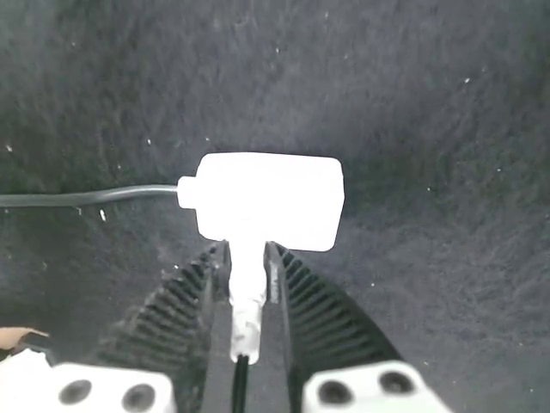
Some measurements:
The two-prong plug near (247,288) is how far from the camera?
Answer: 0.120 m
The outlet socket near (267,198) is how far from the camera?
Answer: 0.127 m
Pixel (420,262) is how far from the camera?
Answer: 0.164 m
